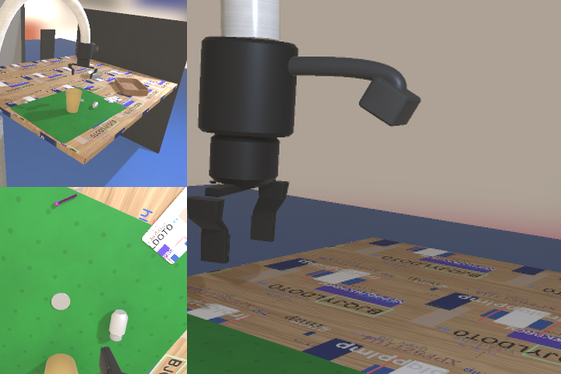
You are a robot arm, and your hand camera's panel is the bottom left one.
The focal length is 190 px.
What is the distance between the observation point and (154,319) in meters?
0.289

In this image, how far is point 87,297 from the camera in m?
0.255

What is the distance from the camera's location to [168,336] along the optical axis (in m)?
0.306

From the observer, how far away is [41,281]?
0.234 metres
